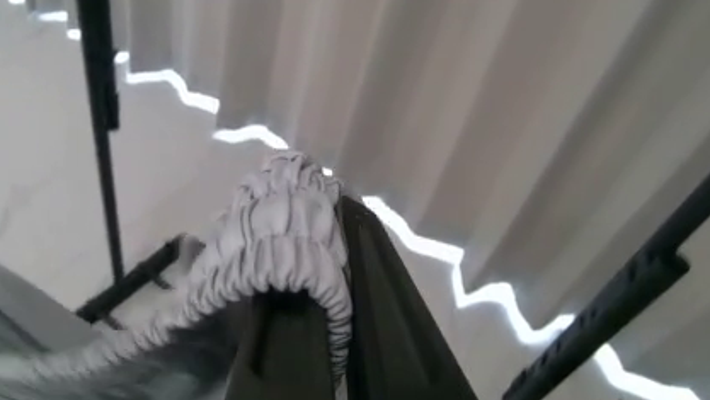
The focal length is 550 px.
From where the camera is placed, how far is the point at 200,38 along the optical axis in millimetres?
1535

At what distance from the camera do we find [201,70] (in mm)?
1597

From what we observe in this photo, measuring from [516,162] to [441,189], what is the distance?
0.200m

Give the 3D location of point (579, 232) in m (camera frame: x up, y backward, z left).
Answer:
(-0.069, -1.199, -0.458)

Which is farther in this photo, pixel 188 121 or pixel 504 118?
pixel 188 121

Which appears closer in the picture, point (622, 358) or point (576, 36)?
point (576, 36)

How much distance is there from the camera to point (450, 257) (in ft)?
4.700

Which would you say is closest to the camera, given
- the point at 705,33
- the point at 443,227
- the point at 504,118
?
the point at 705,33

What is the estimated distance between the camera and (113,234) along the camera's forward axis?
1.020m

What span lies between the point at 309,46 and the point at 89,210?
2.219 ft

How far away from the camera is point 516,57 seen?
3.633 ft

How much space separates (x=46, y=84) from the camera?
61.91 inches

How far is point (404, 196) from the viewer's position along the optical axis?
4.704ft

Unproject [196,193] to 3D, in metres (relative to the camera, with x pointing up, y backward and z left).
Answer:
(0.019, -1.416, 0.417)

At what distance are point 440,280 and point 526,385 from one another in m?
0.754

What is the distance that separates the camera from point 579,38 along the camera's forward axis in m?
1.031

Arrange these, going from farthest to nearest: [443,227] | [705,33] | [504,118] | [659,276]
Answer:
[443,227] → [504,118] → [705,33] → [659,276]

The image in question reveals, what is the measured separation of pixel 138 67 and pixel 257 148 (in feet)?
1.634

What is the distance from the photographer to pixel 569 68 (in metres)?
1.062

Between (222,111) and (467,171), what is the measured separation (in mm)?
709

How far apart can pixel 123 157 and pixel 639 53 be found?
119.1 cm

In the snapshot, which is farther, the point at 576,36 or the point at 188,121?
the point at 188,121

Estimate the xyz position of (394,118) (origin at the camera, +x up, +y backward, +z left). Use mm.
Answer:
(190, -1322, -88)
